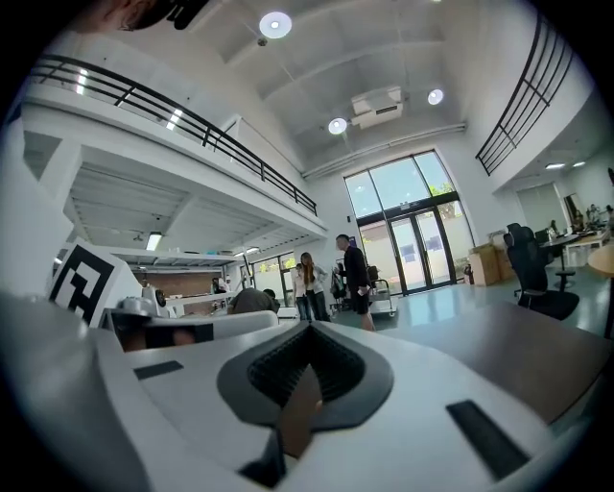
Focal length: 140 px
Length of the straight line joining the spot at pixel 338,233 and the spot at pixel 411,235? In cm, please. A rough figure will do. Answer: It's about 234 cm.
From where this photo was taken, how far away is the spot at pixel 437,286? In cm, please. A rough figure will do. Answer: It's roughly 346 cm from the lens.
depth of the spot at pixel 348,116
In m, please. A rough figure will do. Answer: It's about 3.64 m away.
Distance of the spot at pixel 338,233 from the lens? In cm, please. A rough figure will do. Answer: 470 cm from the camera.
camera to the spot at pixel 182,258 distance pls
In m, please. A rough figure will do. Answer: Estimated at 1.13 m.
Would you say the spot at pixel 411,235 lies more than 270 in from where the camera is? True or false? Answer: false
